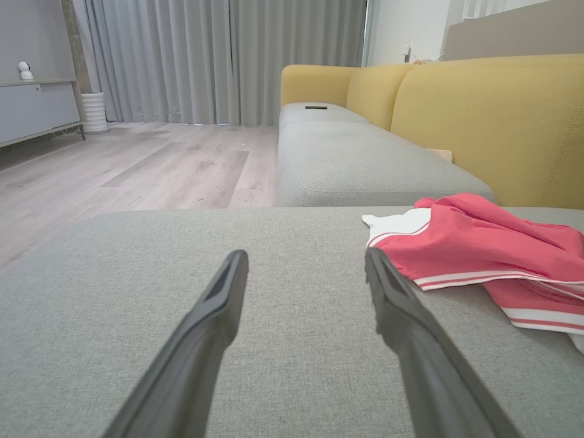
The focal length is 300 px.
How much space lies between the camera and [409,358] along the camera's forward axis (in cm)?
7.0

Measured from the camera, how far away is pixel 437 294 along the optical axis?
296 mm

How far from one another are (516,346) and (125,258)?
421mm

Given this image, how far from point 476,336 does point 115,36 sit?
439.1cm

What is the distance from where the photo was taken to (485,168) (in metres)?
0.876

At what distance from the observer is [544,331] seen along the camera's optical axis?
0.837ft

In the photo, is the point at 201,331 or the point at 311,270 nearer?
the point at 201,331

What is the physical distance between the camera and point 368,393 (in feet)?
0.690

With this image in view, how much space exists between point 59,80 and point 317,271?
3029 millimetres

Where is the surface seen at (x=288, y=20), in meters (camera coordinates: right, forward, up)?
(-0.036, 3.408, 2.250)

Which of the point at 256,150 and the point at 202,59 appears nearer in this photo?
the point at 256,150

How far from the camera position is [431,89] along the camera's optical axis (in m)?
1.251

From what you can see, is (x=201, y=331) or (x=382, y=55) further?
(x=382, y=55)

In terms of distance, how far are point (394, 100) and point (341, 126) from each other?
1.763 ft

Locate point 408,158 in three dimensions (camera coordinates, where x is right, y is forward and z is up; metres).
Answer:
(0.361, 0.910, 0.188)

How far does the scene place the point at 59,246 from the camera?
0.398 meters

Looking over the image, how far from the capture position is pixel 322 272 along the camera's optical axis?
13.02 inches

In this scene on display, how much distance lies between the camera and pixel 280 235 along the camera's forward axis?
0.410m

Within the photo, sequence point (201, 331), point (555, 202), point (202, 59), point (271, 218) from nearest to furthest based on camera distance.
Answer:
point (201, 331), point (271, 218), point (555, 202), point (202, 59)

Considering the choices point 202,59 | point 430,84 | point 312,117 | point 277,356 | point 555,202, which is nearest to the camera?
point 277,356

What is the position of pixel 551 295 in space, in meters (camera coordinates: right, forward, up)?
(0.229, 0.242, -0.067)

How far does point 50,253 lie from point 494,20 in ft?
5.939

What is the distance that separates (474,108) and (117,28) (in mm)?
3933
